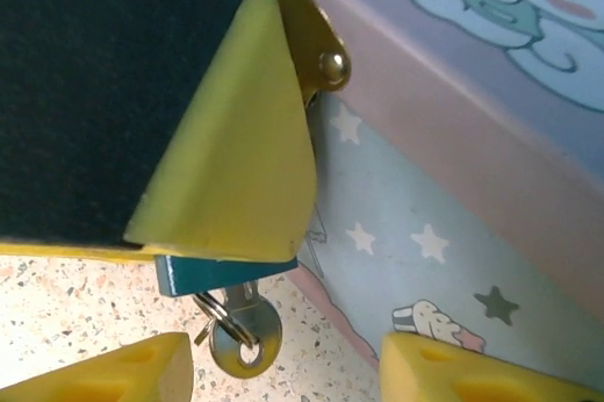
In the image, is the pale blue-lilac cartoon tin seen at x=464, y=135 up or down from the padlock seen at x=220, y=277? up
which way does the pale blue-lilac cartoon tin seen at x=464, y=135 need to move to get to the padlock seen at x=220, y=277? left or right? left
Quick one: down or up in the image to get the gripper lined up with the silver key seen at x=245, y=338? up
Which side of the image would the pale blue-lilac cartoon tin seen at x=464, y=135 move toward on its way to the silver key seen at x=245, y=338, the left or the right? left
